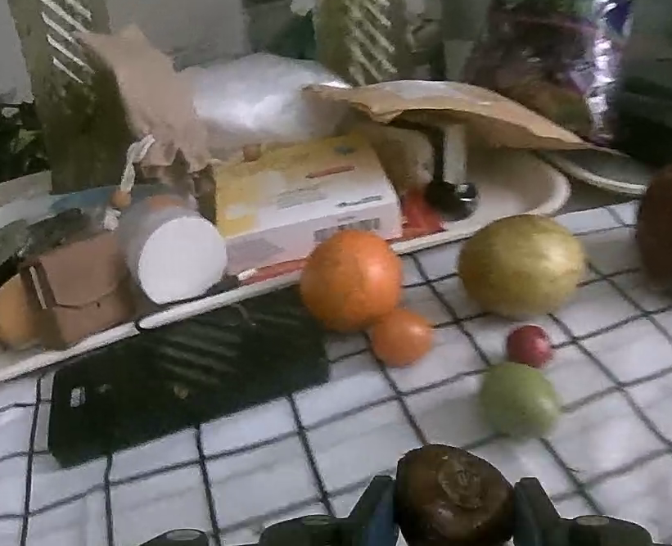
Q1. Locate a dark brown fruit with one point.
A1. (456, 518)

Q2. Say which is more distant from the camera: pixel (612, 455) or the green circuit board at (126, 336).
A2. Green circuit board not found

